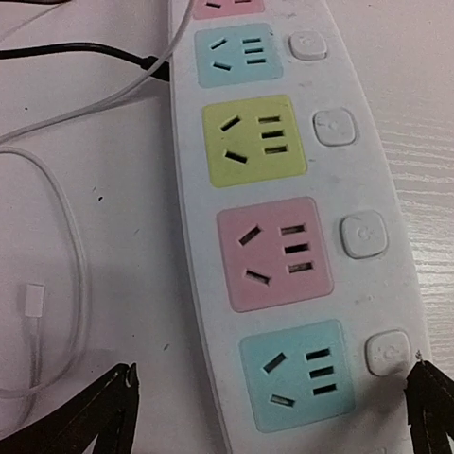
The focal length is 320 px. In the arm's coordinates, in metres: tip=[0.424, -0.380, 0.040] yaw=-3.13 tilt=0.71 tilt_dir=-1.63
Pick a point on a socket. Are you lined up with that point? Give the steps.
Socket: at (282, 236)
Spot straight below the gripper: (271, 387)
Gap right in the picture ≈ 0.004 m
Gap up in the picture ≈ 0.049 m
Picture right, in the arm's axes = (cos(yaw), sin(yaw)) = (cos(-3.13), sin(-3.13)) = (-1.000, -0.012)
Picture up, in the arm's axes = (-sin(yaw), cos(yaw)) = (0.012, -1.000)
Move = gap right × picture right + gap up × picture up = 0.004 × (-1.000, -0.012) + 0.049 × (0.012, -1.000) = (-0.003, -0.049) m
New position = tip + move = (0.424, -0.380) + (-0.003, -0.049) = (0.421, -0.429) m
Length of the move = √((-0.003)² + (-0.049)²) = 0.049 m
Lined up (within 0.02 m)? 0.049 ≥ 0.02, so no
